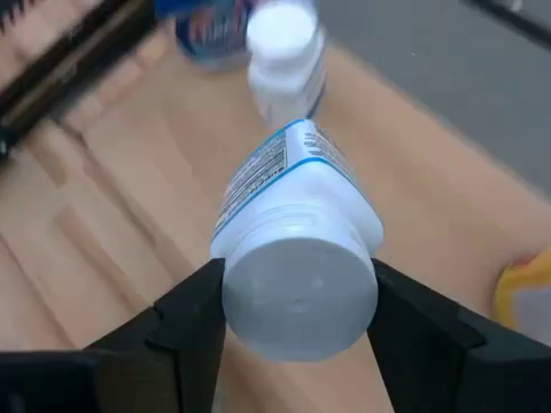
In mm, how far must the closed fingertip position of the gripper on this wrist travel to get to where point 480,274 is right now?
178

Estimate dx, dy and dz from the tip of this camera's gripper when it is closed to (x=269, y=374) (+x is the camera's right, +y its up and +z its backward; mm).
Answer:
(-13, -151, -267)

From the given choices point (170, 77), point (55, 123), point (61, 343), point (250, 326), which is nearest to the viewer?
point (250, 326)

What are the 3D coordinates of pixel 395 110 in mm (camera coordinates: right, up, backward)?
(87, 70, -277)

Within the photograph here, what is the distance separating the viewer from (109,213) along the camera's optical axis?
453mm

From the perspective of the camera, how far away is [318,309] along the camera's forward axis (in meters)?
0.092

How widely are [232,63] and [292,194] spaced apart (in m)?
0.232

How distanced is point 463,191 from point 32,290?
47.2 cm

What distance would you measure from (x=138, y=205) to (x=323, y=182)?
218 mm

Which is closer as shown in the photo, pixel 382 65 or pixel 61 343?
pixel 61 343

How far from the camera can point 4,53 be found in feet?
1.822

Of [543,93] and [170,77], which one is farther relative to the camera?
[543,93]

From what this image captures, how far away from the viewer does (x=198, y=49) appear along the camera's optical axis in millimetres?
279

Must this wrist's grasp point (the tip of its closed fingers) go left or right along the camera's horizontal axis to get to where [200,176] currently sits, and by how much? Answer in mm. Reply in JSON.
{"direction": "left", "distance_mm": 64}

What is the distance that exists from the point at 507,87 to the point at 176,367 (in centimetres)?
149.1

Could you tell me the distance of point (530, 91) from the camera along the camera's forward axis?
124.3 cm

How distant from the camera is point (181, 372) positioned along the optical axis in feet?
0.202

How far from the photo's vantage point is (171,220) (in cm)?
27.8

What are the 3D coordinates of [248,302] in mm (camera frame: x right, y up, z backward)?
(-7, -24, -93)

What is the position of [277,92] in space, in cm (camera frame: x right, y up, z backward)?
(0.1, 7.0, -23.2)

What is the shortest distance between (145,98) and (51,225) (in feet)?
0.839

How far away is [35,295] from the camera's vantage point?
0.437 m

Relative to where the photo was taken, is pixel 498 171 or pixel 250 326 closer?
pixel 250 326

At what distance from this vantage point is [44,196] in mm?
473

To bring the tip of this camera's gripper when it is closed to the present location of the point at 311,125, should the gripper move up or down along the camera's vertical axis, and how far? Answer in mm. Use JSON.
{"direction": "up", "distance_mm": 50}

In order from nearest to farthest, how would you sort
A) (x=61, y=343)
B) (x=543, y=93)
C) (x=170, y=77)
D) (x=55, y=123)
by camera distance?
(x=170, y=77), (x=61, y=343), (x=55, y=123), (x=543, y=93)
